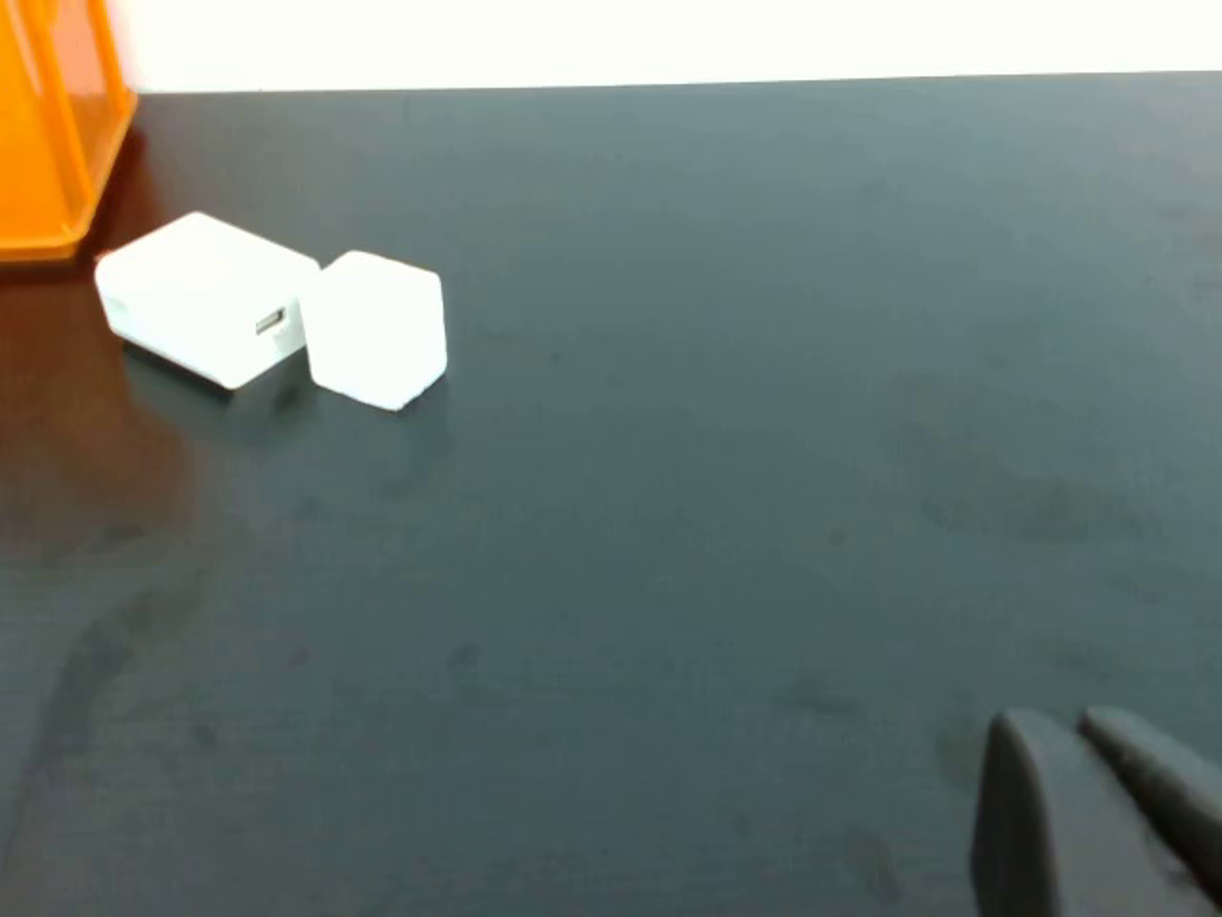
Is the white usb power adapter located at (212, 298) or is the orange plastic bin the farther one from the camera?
the orange plastic bin
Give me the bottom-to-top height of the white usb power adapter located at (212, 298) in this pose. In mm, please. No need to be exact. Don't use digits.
twenty-nine millimetres
